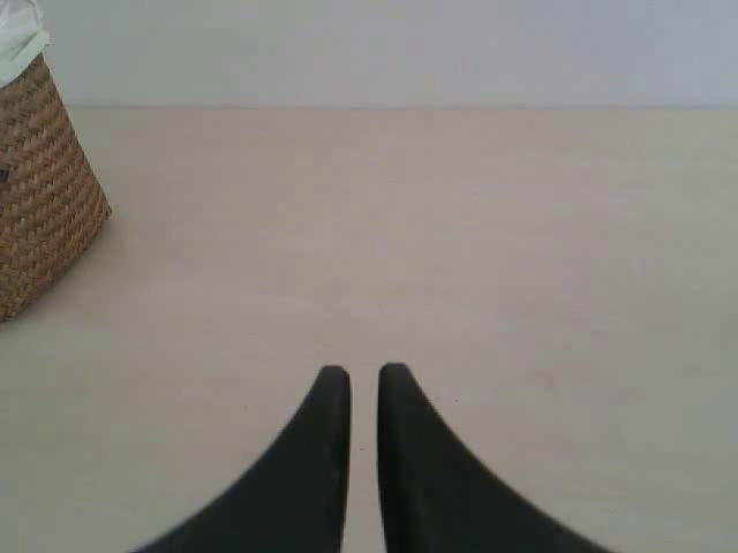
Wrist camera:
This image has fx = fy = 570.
Input: Is the wastebasket at x=40, y=196 or the spot at x=270, y=204 the nearer one?
Output: the wastebasket at x=40, y=196
Input: From where the camera stands, is the spot at x=37, y=218 or the spot at x=308, y=414 closer?
Output: the spot at x=308, y=414
Input: What depth does the camera see the spot at x=384, y=327 at?
Output: 38.5 centimeters
